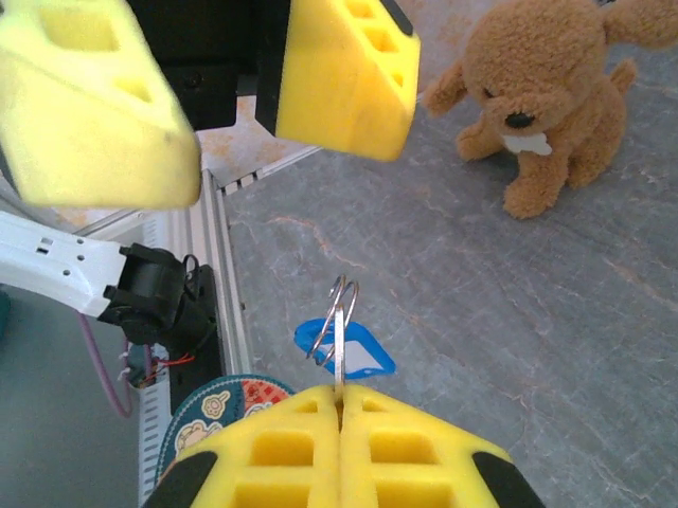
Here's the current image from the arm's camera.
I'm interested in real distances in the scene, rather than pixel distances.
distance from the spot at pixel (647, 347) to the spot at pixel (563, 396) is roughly 86 millimeters
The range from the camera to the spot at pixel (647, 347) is 360 millimeters.
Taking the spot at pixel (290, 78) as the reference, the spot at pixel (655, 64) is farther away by 402 millimeters.
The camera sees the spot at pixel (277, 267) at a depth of 546 millimeters.
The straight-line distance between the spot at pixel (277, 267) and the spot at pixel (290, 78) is 426 millimeters.
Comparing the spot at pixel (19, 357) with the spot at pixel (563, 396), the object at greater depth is the spot at pixel (19, 357).
